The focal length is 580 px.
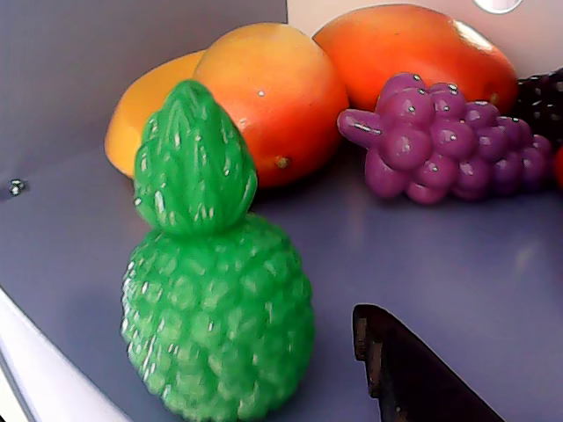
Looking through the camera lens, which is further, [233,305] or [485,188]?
[485,188]

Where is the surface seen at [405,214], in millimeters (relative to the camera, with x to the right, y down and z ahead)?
(40, 3, 218)

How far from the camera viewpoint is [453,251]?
0.194 meters

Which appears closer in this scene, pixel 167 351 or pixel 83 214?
pixel 167 351

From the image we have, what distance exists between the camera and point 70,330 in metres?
0.166

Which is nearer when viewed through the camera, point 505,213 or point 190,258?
point 190,258

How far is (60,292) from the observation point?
0.599 feet

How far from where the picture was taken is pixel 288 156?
0.687ft

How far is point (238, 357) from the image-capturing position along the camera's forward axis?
11.1 centimetres

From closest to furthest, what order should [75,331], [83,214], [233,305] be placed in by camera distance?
[233,305], [75,331], [83,214]

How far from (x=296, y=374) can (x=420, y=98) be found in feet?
0.391

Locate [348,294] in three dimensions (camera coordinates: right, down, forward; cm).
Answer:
(1.4, 2.6, 17.6)

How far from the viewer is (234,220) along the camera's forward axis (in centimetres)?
11.5

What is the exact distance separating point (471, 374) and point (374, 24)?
175mm

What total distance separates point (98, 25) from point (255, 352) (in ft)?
0.717

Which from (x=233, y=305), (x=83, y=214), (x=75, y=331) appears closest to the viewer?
(x=233, y=305)

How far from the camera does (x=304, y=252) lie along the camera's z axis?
197 mm

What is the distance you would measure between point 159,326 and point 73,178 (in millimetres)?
176

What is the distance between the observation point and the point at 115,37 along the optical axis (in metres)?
0.283

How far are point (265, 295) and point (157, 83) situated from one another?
17.7 centimetres

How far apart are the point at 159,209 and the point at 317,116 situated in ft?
0.387

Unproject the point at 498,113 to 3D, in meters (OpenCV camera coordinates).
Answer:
(0.073, -0.035, 0.212)

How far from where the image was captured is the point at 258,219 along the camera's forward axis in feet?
0.410
